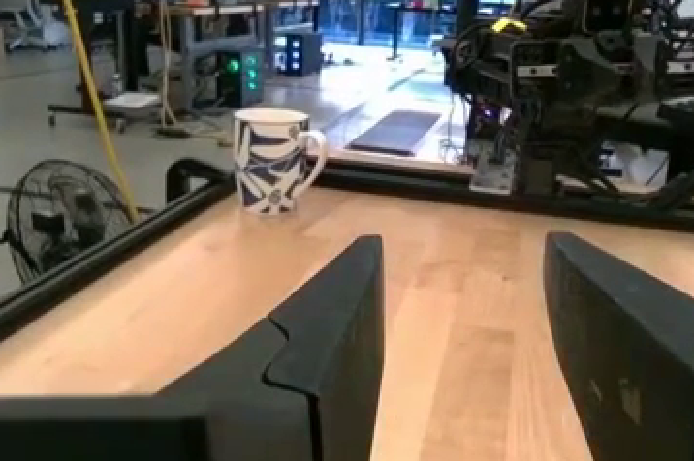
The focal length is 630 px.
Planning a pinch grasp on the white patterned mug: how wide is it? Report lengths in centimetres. 9.5 cm, roughly.
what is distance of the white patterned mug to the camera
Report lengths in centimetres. About 65.8 cm from the camera.
